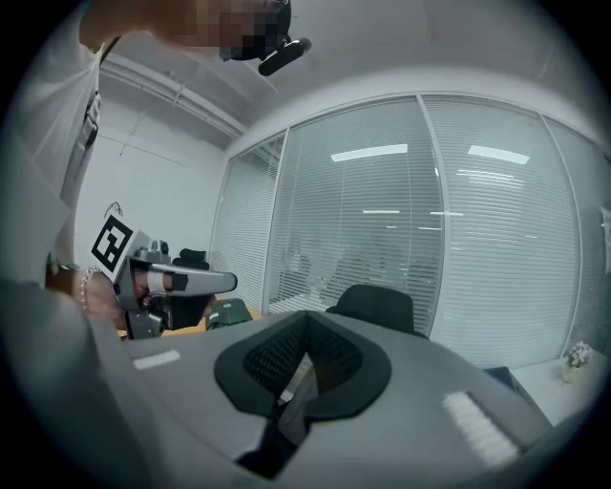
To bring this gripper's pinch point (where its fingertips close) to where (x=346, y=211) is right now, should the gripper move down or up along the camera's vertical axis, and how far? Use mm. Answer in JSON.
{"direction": "up", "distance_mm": 235}

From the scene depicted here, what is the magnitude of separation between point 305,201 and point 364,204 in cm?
40.6

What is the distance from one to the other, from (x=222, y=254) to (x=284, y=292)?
0.965 m

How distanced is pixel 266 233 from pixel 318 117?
110.7 cm

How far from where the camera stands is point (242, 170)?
1535mm

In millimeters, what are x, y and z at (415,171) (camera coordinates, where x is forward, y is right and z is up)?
(620, 588, 384)

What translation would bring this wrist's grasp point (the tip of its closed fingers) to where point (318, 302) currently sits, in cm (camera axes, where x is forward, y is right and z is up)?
(72.9, 7.9, -31.0)

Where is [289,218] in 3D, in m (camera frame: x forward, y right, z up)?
(1.035, -0.123, 0.178)

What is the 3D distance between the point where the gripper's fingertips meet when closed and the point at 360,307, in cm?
60.4

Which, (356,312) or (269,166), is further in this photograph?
(269,166)

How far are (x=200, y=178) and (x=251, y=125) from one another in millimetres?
1045

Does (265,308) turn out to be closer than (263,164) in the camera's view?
Yes

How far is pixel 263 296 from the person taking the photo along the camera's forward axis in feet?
3.471

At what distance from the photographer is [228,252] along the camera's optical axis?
1426 millimetres

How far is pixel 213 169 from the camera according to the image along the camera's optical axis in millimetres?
1809

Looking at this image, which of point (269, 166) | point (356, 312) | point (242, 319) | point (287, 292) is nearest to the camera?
point (356, 312)

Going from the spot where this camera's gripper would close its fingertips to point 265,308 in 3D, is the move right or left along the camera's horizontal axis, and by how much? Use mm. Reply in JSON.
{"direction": "left", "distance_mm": 312}

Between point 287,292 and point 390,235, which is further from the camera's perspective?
point 287,292

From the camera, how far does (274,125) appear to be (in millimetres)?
1330

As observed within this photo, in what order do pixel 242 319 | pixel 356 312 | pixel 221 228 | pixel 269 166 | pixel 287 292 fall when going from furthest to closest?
1. pixel 221 228
2. pixel 269 166
3. pixel 287 292
4. pixel 242 319
5. pixel 356 312

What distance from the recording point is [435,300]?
509 mm

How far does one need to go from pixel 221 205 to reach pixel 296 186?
119.6 centimetres

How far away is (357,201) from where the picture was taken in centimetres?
78.7

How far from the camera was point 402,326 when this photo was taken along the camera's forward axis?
17.54 inches

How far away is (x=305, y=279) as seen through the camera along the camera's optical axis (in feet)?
2.961

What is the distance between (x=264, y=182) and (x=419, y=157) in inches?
47.25

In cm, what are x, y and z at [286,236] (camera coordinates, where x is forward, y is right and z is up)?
(102.8, -14.2, 4.5)
